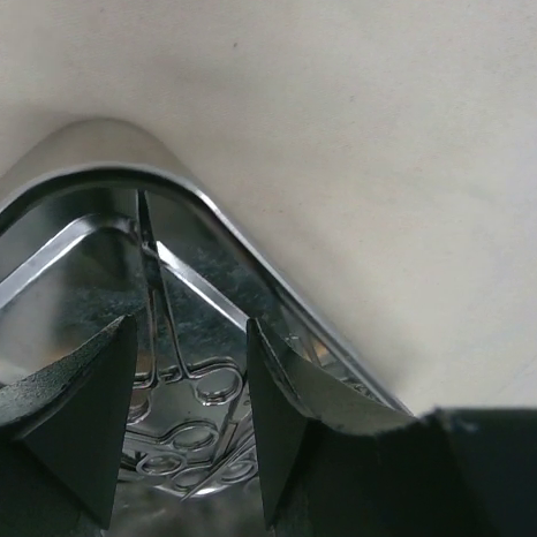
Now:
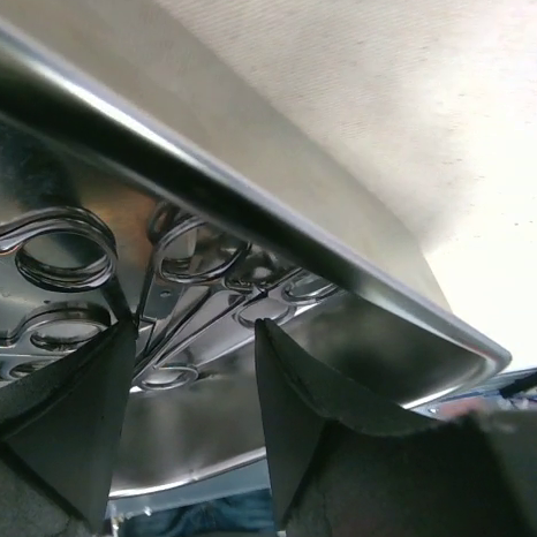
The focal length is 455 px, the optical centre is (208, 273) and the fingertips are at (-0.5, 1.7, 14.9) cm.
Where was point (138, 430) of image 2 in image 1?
[205, 528]
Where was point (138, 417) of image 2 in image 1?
[206, 515]
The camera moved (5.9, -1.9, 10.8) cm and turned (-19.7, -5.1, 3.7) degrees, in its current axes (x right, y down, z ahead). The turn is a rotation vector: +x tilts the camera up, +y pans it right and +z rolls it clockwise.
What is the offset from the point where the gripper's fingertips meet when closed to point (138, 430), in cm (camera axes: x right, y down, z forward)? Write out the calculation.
Match in image 1: (205, 528)
Lens distortion: small
Corrected for the turn = (205, 528) rotated by (19.7, 5.1, -3.7) degrees = (254, 349)
Parallax in x = 254 - 138 = 116 px
Pixels from centre = 254 - 208 = 46 px
Depth = (focal length * move right - pixels from centre * move ahead) / parallax = (455 * 5.9 - 46 * 10.8) / 116 = (2684.5 - 496.8) / 116 = 2187.7 / 116 = 18.9 cm
Right of the camera = (x - centre x) * depth / focal length = (138 - 208) * 18.9 / 455 = -2.9 cm
Down from the camera = (y - centre y) * depth / focal length = (430 - 273) * 18.9 / 455 = 6.5 cm
From the fingertips = (right, down, depth) - fingertips = (-2.9, 6.5, 18.9) - (-0.5, 1.7, 14.9) = (-2.4, 4.8, 4.0) cm
Between the fingers? no
